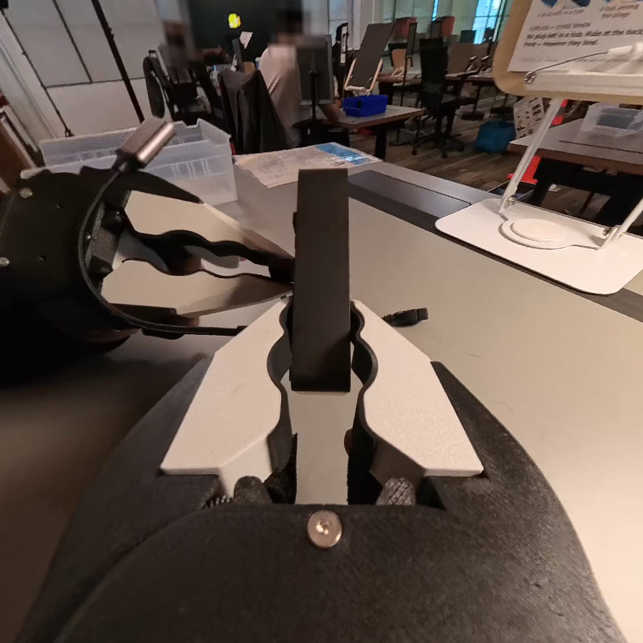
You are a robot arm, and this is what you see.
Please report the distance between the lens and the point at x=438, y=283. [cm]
Around 33.2 centimetres.
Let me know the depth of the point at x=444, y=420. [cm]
It's 7.5 centimetres away.
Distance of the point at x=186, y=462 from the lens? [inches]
It's about 2.5 inches away.
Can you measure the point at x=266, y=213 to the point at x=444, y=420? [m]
Approximately 0.489 metres.
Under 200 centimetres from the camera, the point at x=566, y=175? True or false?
true
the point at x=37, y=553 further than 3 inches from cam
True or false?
true
